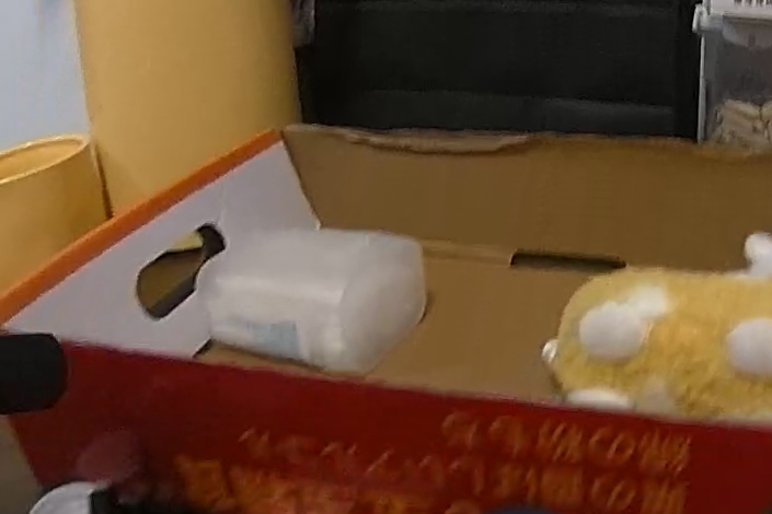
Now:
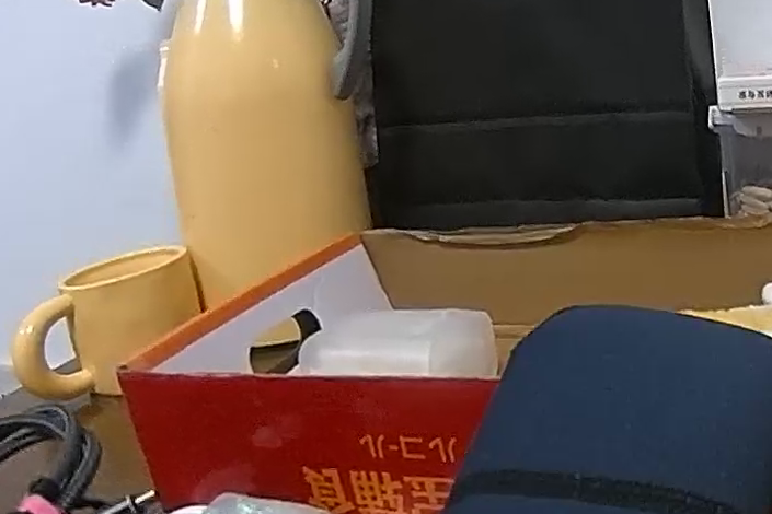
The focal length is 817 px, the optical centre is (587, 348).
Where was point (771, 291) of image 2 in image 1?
[755, 244]
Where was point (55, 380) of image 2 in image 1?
out of view
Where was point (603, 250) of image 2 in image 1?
[560, 168]
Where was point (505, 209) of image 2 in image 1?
[452, 102]
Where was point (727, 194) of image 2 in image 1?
[705, 105]
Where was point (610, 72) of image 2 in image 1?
out of view
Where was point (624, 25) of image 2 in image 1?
out of view
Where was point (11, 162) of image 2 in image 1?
out of view
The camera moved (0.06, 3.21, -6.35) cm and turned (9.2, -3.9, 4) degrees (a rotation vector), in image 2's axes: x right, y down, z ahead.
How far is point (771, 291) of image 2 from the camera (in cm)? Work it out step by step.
Same point in image 1: (755, 244)
Lens distortion: small
With the camera's turn undone = (755, 244) rotated by (-9.2, 3.9, -4) degrees = (809, 362)
Parallax in y = 362 - 291 = 71 px
Pixels from centre = 362 - 348 = 14 px
Depth = (focal length × move down - pixels from centre × move ahead) / parallax = (817 × 3.21 - 14 × (-6.35)) / 71 = (2622.57 - (-88.9)) / 71 = 2711.47 / 71 = 38.2 cm
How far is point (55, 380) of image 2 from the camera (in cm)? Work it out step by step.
Same point in image 1: out of view, so can't triangulate
Depth by eye ≈ 43.4 cm
